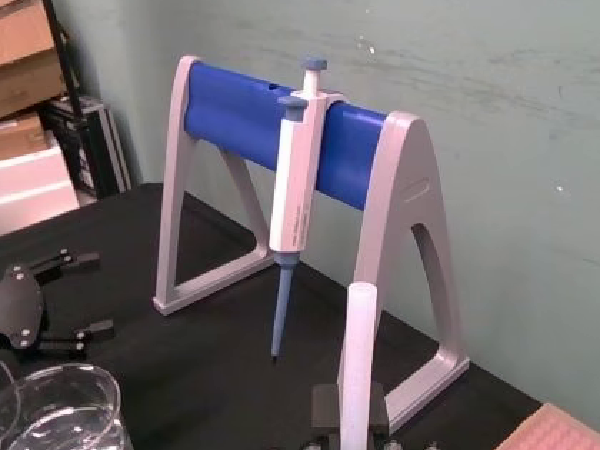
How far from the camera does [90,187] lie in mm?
1742

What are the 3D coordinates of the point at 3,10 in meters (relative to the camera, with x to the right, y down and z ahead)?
(-0.860, -0.623, 1.612)

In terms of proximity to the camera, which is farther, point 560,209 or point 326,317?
point 560,209

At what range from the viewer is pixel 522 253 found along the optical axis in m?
0.77

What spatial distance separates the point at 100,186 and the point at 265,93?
0.98m

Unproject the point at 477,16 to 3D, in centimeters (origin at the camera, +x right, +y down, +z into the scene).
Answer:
(22.2, -26.1, 68.4)

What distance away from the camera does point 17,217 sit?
1.73 m

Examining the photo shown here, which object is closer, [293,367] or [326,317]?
[293,367]

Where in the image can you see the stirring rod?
[355,362]

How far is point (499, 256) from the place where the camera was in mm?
807

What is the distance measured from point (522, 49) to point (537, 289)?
33.1cm

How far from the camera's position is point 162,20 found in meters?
1.29

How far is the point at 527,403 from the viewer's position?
48.8 cm

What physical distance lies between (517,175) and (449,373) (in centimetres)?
33.5

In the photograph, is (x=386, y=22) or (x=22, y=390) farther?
(x=386, y=22)

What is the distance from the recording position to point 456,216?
84.0 centimetres

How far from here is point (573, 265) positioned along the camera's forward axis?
0.72m

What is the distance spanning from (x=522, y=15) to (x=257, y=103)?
1.213ft
